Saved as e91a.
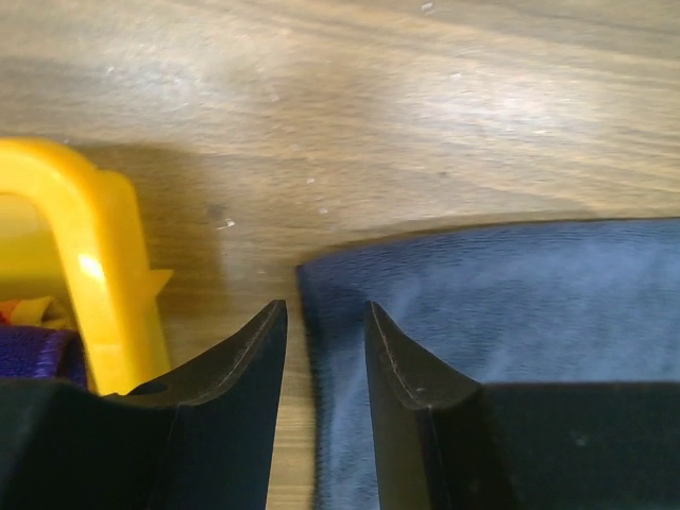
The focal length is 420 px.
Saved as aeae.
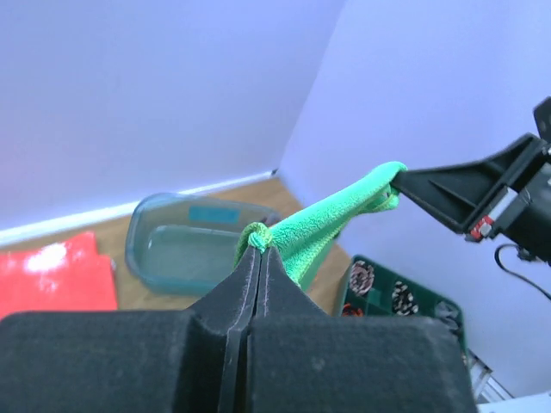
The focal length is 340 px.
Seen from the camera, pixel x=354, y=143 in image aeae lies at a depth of 92.6 cm.
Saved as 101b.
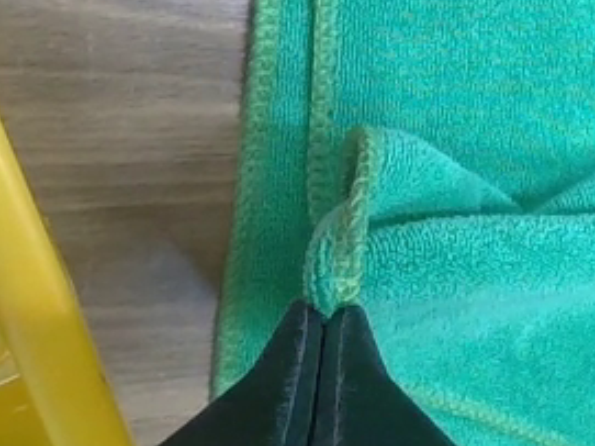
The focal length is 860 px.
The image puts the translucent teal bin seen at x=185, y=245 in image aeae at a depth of 81.2 cm.
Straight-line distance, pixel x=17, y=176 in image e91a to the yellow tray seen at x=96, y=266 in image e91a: 2.4 cm.
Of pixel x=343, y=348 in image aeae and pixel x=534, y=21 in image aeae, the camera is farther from pixel x=534, y=21 in image aeae.
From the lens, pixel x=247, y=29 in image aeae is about 71.8 cm away.
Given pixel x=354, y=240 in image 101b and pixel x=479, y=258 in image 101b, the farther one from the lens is pixel x=479, y=258 in image 101b.
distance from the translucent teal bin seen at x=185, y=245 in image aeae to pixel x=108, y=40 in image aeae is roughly 45.2 cm
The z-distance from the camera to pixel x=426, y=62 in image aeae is 74.2 cm.
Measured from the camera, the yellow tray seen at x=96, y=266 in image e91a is 9.6 cm away.
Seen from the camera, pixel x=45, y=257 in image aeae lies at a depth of 63.7 cm.
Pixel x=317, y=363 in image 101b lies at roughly 11.4 cm from the camera.
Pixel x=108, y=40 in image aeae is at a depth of 56.5 cm.
